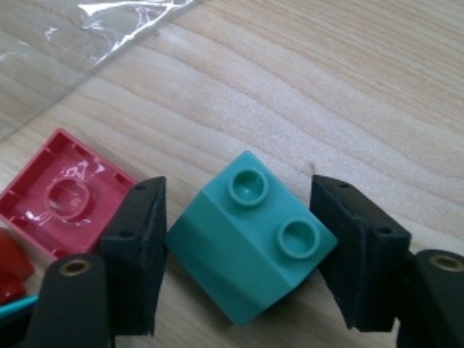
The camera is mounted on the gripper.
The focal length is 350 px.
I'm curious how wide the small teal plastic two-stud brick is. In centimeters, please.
approximately 2.8 centimeters

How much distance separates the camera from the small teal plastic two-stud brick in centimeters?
approximately 7.5 centimeters

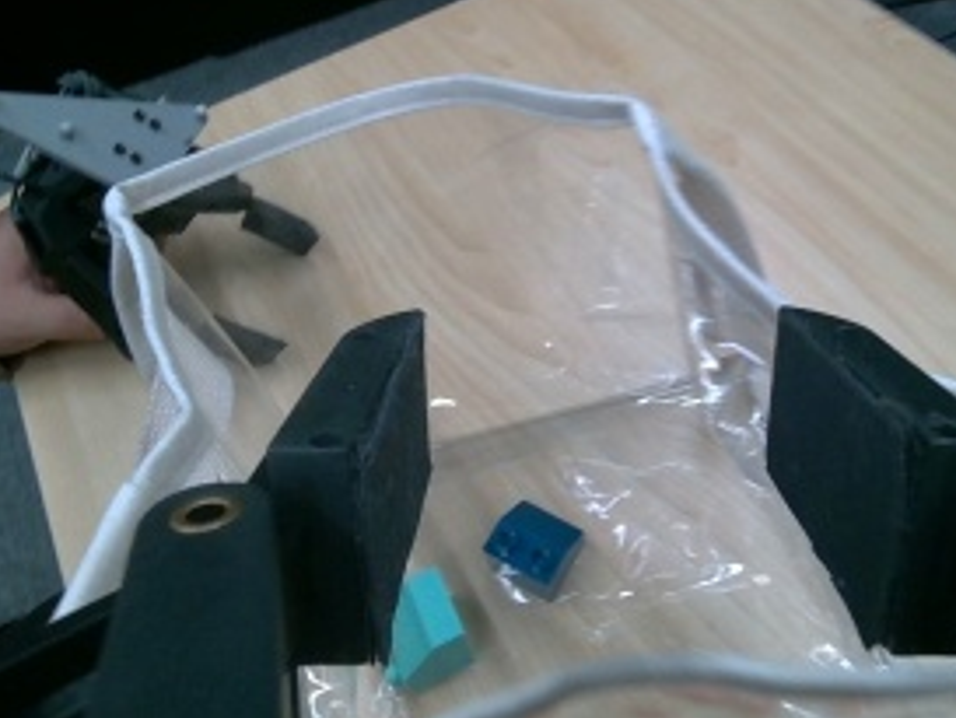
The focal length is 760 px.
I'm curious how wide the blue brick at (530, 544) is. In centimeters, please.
approximately 3.3 centimeters

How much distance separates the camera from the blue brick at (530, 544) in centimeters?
approximately 31.4 centimeters

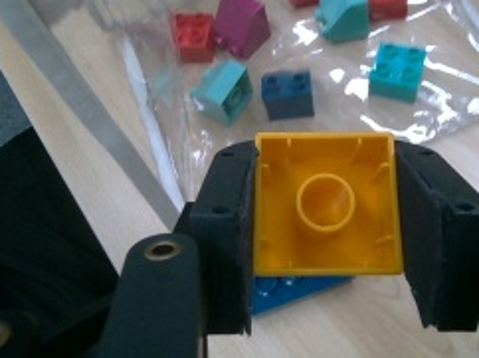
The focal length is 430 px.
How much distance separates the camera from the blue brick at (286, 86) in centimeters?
approximately 27.3 centimeters

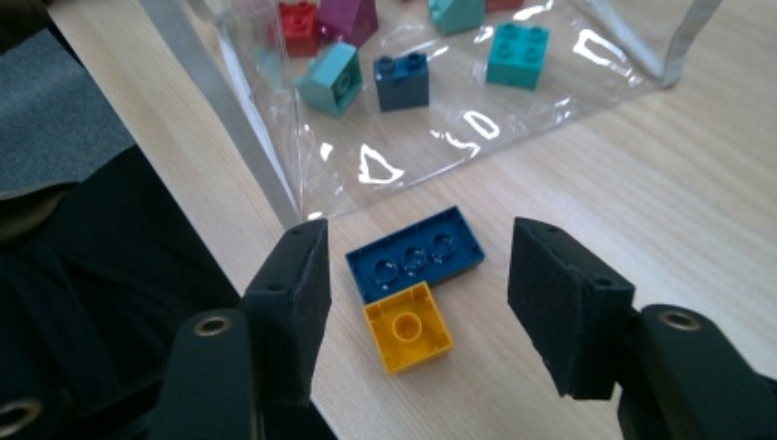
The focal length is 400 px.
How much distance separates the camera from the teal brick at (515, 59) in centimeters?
approximately 23.7 centimeters

